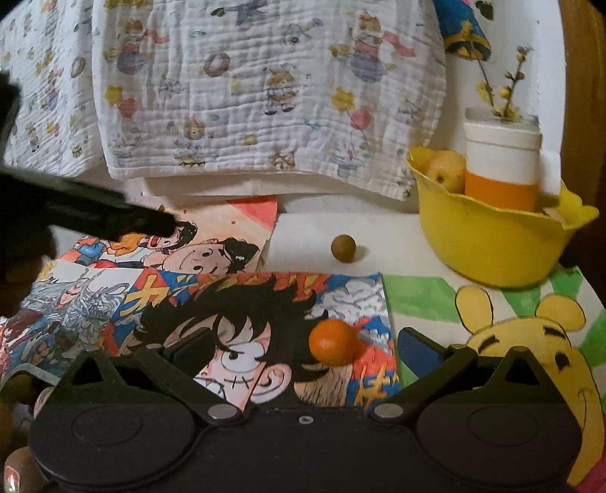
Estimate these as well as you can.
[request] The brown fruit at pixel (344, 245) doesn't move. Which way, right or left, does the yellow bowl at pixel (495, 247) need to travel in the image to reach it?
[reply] left
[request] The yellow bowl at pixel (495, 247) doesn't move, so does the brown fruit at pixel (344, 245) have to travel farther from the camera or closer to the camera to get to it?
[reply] closer
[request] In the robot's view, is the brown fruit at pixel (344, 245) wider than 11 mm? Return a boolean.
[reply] true
